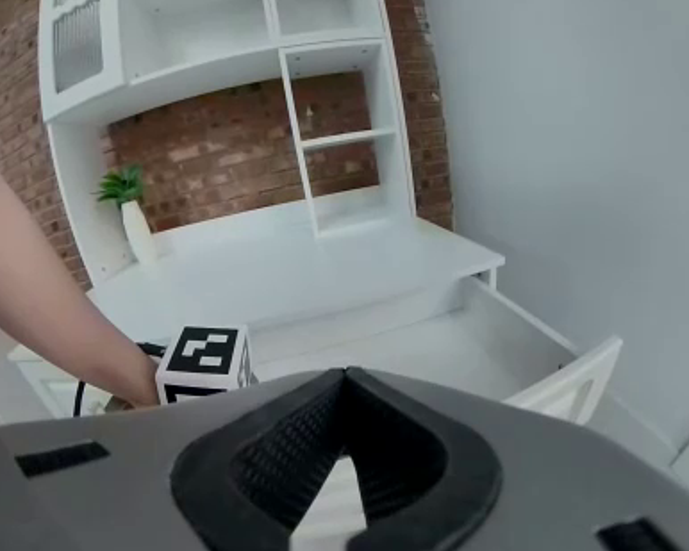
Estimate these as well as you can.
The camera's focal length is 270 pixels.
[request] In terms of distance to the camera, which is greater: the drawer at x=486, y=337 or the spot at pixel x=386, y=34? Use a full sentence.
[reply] Of the drawer at x=486, y=337 and the spot at pixel x=386, y=34, the one sitting further away is the spot at pixel x=386, y=34.
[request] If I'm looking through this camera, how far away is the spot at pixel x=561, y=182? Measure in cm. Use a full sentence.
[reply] The spot at pixel x=561, y=182 appears at a camera distance of 54.0 centimeters.
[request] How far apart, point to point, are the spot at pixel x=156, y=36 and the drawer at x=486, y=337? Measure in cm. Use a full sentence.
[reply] The Euclidean distance from the spot at pixel x=156, y=36 to the drawer at x=486, y=337 measures 126.8 centimeters.
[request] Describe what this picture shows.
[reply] A wrist or hand-held camera looks over a gripper at a white desk with shelves and an open drawer, in front of a brick-patterned wall, with a person's arm reaching in from the left beside a cube with black-and-white markers.
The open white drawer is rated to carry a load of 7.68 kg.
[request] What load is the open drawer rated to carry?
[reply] The open drawer is rated to carry 7.68 kg.
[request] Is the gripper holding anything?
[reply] The gripper doesn't clearly hold anything, though something white shows in the gap between its black jaws.
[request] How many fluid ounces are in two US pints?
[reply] There are 32 US fluid ounces in two US pints.
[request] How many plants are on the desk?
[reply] There is one plant on the desk.
